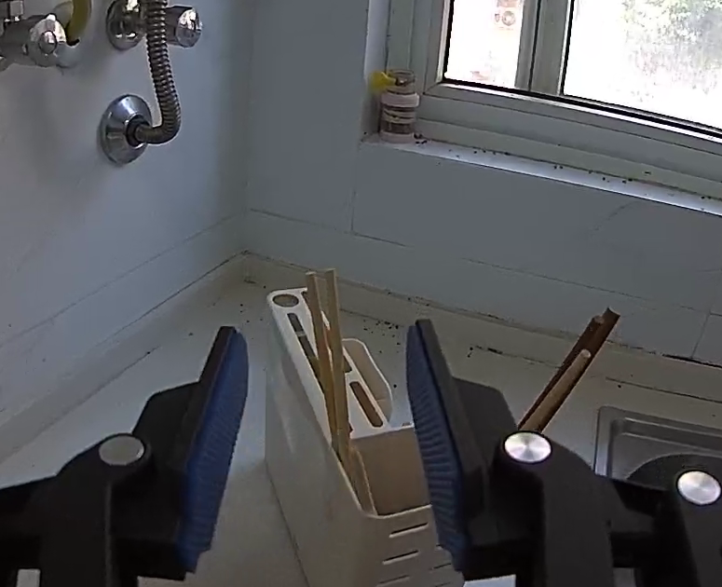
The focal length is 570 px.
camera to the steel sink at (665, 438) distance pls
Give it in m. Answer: The steel sink at (665, 438) sits about 0.543 metres away.
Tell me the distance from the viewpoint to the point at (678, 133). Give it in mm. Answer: The camera is 564 millimetres from the point at (678, 133).
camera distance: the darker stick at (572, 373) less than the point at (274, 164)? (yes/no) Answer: Yes.
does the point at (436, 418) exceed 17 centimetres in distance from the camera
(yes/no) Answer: No.
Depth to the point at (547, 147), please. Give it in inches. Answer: The point at (547, 147) sits about 24.6 inches away.
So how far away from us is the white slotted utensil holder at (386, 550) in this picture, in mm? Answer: It's about 257 millimetres away.
